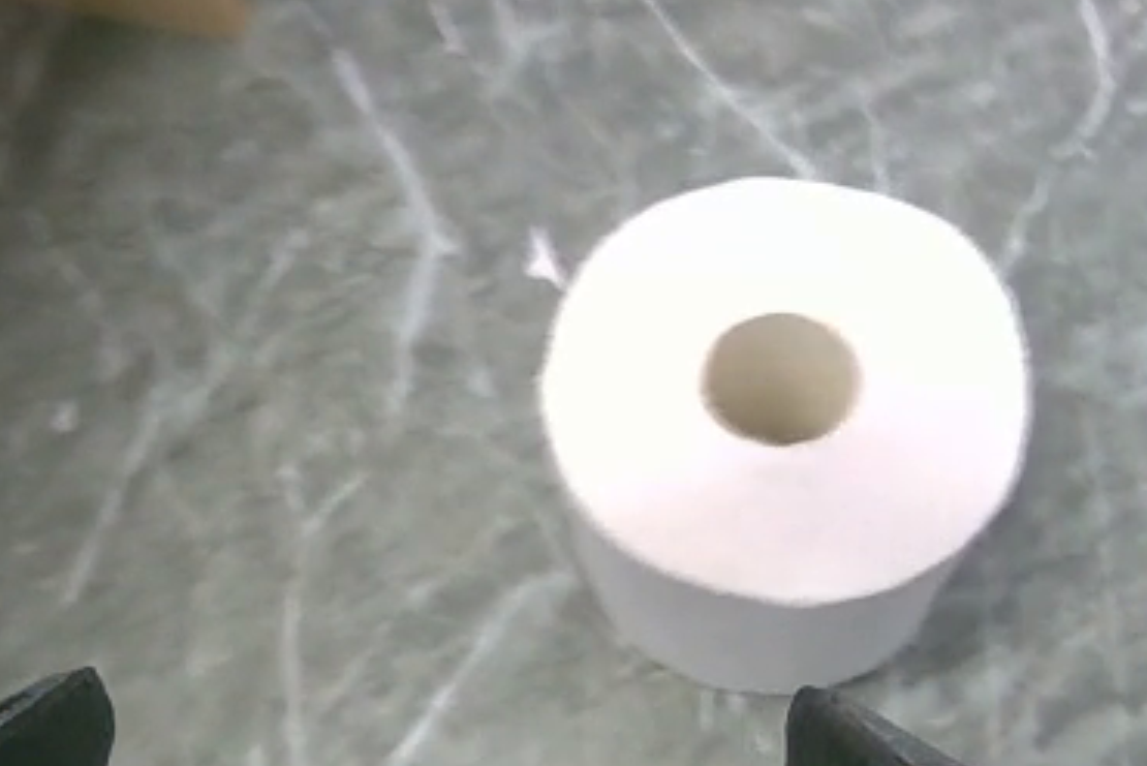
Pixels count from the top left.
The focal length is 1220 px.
Query: I'd like to know the width of the bare white paper towel roll. Measure in centimetres. No need to be exact.
Result: Around 11 centimeters
